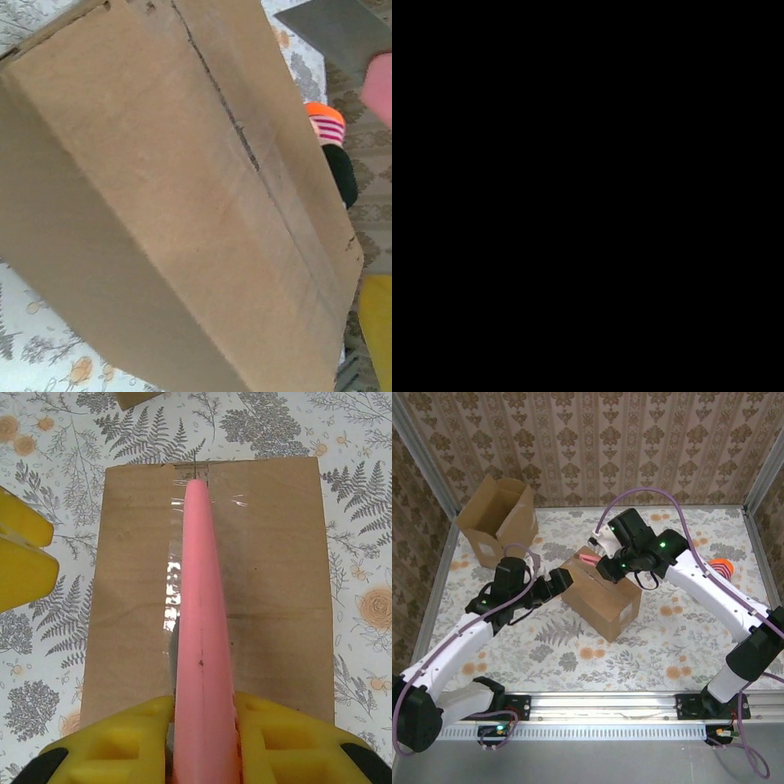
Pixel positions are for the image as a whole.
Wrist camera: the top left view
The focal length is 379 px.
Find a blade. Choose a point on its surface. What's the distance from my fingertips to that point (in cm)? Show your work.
Where the fingertips would meet: pixel (173, 298), depth ≈ 9.4 cm
Blade: pixel (337, 29), depth ≈ 11.2 cm
Ahead = object depth − fingertip depth = 11.2 − 9.4 = 1.8 cm
Right of the fingertips ≈ 4.9 cm
Down from the fingertips ≈ -7.3 cm
Total distance = √(ahead² + right² + down²) = √(1.8² + 4.9² + (-7.3)²) = 9.0 cm
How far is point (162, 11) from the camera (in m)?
0.131
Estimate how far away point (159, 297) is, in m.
0.137
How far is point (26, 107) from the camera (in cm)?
9.8
